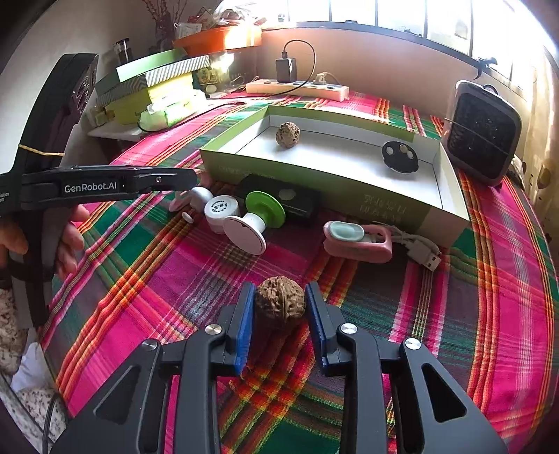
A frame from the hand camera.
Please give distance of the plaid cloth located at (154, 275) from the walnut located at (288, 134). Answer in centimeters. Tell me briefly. Just about 19.6 centimeters.
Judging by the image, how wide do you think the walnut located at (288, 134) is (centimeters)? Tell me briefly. Something like 2.8 centimeters.
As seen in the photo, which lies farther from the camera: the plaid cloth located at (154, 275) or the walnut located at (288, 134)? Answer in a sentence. It would be the walnut.
